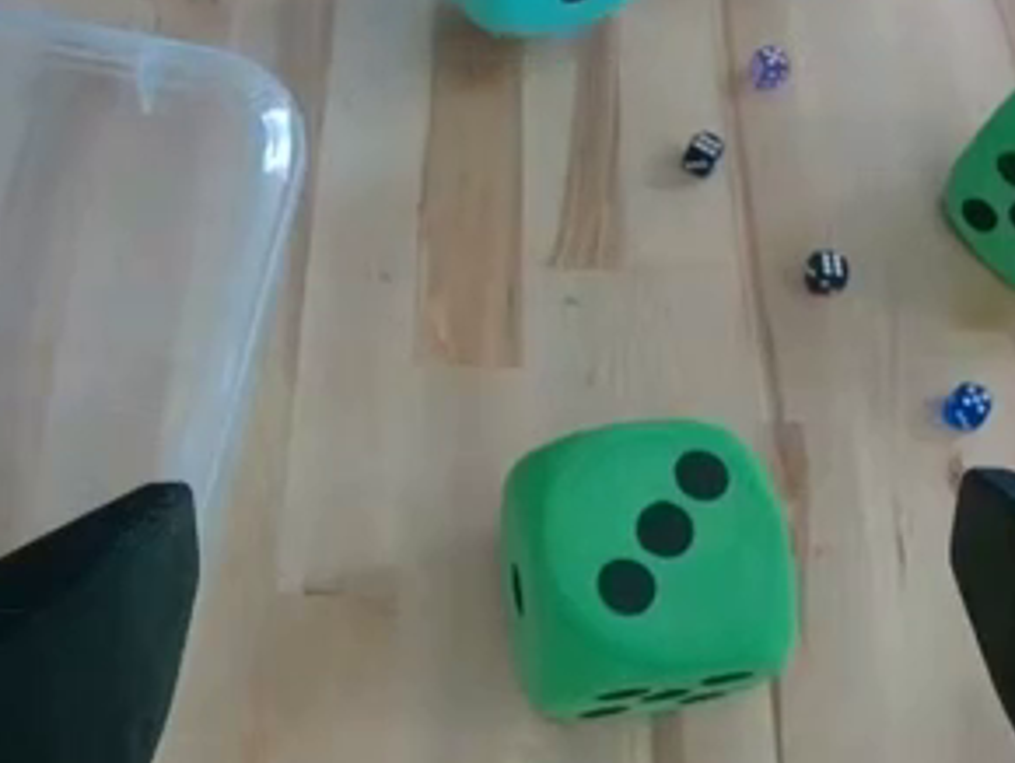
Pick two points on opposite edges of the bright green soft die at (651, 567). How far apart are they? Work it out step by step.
Actual span ≈ 8.4 cm
Endpoints: (510, 583), (788, 552)
Span in the image = √((788 − 510)² + (583 − 552)²) = 280 px
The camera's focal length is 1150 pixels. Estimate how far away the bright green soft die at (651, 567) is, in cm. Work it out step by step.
Distance = focal length × actual span ÷ span in the image = 1150 × 8.4 ÷ 280 = 34.5 cm
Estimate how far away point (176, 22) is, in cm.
51.4
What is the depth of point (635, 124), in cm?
51.3
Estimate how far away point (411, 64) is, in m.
0.52
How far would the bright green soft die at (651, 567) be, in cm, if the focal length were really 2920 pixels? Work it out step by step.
Distance = focal length × actual span ÷ span in the image = 2920 × 8.4 ÷ 280 = 87.6 cm
